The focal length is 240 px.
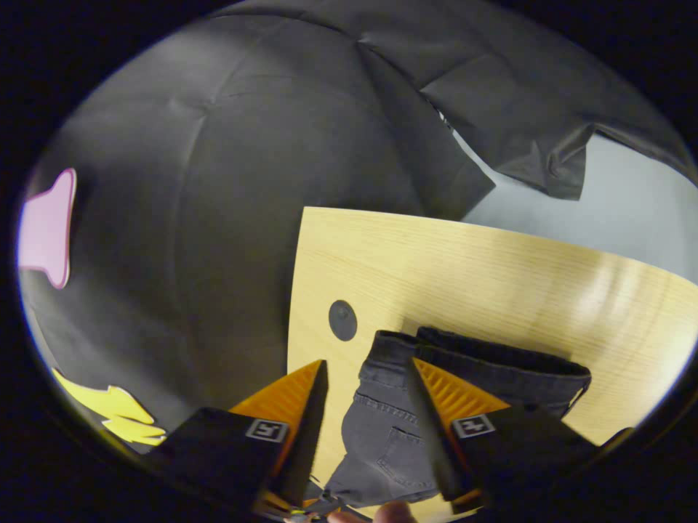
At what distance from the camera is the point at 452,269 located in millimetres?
163

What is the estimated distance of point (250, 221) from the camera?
0.989 feet

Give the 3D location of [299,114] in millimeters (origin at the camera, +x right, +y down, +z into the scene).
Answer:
(-74, -241, 268)

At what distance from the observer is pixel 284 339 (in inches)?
15.26

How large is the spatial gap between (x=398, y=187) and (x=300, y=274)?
240 mm

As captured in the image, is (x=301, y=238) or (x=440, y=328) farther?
(x=301, y=238)

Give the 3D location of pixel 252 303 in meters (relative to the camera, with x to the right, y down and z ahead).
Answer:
(-0.149, 0.072, 0.332)

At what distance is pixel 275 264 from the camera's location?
346 mm

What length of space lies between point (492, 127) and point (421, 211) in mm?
394

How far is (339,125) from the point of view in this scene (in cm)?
30.0

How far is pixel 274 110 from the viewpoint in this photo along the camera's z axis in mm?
248

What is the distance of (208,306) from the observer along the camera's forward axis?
28.0 cm

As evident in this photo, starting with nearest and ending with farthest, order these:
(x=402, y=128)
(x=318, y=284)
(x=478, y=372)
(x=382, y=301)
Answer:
(x=478, y=372) → (x=382, y=301) → (x=318, y=284) → (x=402, y=128)

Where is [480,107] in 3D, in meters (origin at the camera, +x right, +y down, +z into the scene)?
(0.319, -0.442, 0.387)

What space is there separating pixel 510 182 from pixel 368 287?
81.4 cm

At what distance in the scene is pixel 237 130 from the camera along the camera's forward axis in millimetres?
238

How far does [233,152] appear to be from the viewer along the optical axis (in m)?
0.251

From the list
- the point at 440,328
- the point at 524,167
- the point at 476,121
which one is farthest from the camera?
the point at 524,167

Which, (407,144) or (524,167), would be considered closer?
(407,144)

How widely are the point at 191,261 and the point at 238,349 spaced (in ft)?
0.577

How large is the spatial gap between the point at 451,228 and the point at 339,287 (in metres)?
0.152

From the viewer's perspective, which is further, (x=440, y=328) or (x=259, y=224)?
(x=259, y=224)

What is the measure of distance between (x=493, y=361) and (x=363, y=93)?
0.427 m
